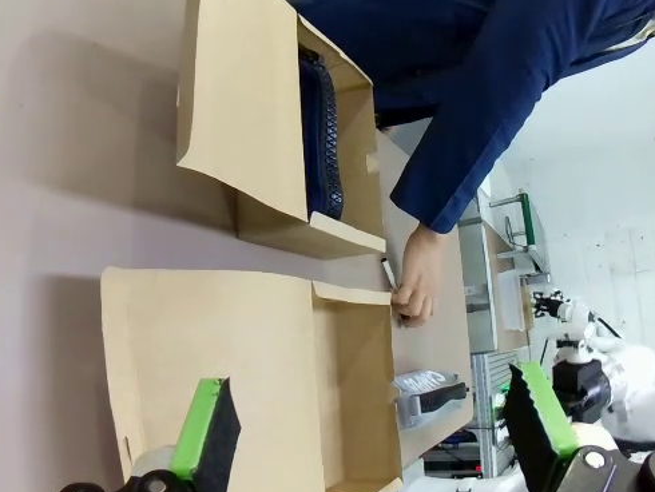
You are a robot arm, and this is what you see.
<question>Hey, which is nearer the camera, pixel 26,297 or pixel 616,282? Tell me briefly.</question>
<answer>That would be pixel 26,297.</answer>
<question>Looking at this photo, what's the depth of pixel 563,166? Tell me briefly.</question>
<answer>Estimated at 339.2 cm.</answer>
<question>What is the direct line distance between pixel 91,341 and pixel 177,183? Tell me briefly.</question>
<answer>16.6 cm</answer>
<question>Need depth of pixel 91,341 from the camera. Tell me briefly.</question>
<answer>32.4 cm or so.</answer>
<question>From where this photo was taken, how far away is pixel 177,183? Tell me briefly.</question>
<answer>I'd say 42.5 cm.</answer>
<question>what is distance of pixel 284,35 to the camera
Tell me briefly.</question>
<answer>About 42.7 cm from the camera.</answer>
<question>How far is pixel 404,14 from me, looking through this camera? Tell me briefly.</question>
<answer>67.2 cm.</answer>
